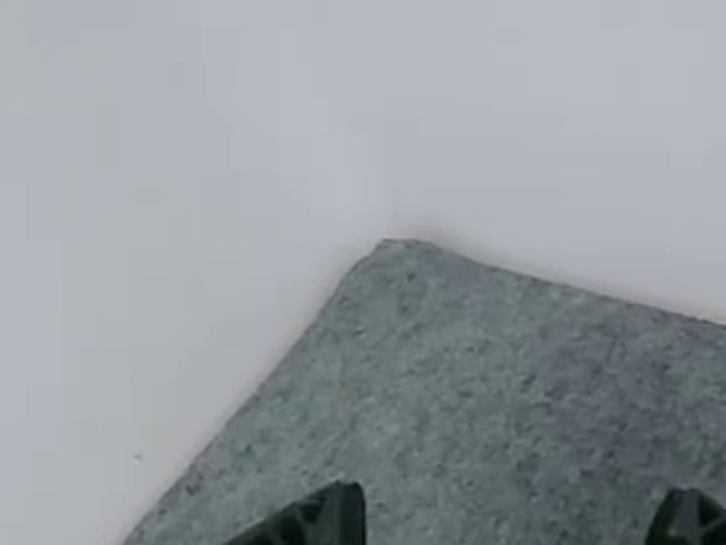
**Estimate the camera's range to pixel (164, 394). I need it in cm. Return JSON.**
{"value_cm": 50.3}

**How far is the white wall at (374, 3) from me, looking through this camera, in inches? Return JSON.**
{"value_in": 18.1}

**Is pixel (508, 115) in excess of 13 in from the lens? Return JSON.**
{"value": true}

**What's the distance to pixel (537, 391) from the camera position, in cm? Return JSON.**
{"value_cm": 45.7}

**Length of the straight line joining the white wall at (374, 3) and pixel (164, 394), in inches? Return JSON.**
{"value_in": 8.4}

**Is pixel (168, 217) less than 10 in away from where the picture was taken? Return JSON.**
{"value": false}

